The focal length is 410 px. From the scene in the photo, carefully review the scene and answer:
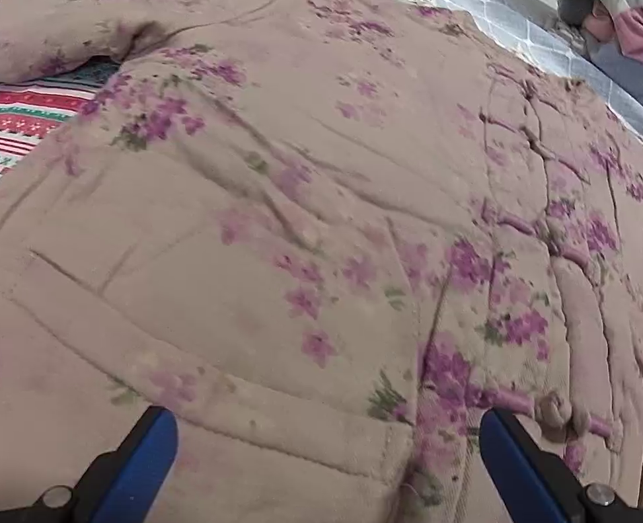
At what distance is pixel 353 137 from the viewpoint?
205mm

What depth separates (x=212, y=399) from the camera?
124 millimetres

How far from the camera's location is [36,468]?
0.09 m

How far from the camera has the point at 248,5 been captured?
0.27m

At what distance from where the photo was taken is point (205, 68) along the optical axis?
0.672 feet

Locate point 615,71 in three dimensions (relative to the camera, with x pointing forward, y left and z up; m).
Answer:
(0.465, -0.458, 0.319)

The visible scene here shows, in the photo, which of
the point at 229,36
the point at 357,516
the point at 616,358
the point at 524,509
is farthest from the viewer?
the point at 229,36

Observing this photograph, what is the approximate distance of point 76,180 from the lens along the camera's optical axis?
0.508 ft

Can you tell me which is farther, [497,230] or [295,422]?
[497,230]

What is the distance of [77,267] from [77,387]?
0.155 feet

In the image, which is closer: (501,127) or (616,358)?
(616,358)

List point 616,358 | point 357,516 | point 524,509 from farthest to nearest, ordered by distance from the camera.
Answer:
point 616,358 > point 357,516 > point 524,509

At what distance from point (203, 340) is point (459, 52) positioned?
0.32 meters

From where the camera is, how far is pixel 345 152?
19.5 cm

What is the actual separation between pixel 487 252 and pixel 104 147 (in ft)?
0.62

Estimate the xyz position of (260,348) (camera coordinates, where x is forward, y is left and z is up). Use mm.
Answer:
(138, 22, -30)

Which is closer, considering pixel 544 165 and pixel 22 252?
pixel 22 252

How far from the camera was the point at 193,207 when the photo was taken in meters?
0.16

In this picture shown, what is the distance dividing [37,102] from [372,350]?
0.26 metres

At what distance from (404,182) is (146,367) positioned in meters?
0.14

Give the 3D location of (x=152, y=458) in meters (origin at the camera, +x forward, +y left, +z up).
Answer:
(0.087, 0.043, -0.048)

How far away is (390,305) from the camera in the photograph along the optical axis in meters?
0.16

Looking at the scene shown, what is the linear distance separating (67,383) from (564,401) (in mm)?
191
